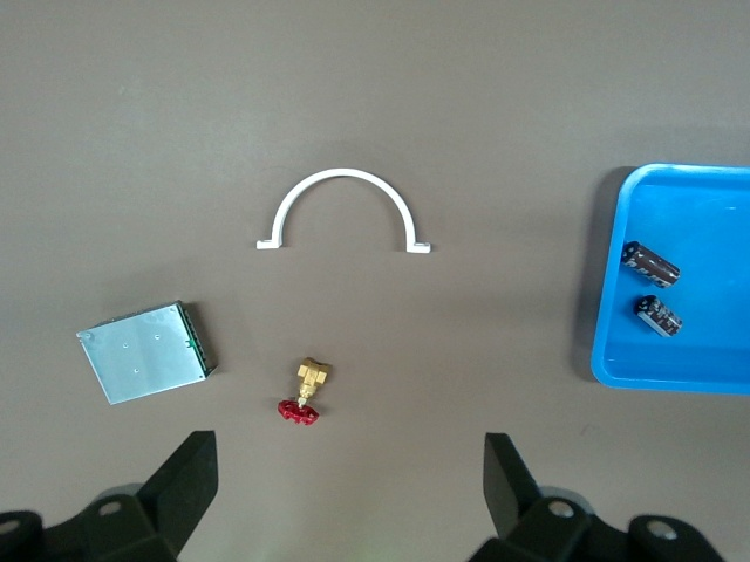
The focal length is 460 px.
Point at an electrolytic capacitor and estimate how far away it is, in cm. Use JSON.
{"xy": [649, 264], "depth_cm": 50.9}
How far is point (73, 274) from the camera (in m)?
0.56
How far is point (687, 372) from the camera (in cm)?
55.3
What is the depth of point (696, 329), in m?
0.56
